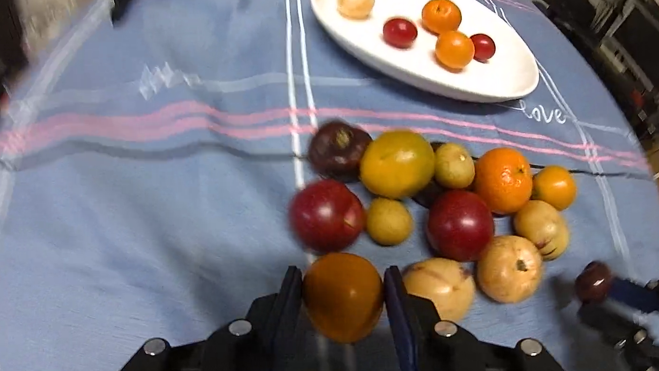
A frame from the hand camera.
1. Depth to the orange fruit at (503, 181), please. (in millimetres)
About 166 millimetres.
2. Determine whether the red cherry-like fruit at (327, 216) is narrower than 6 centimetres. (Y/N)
Y.
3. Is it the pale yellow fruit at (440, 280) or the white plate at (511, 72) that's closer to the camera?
It's the pale yellow fruit.
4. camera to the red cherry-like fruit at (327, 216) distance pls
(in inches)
5.5 inches from the camera.
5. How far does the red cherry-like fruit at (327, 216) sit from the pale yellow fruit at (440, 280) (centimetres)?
Looks like 6.5 centimetres.
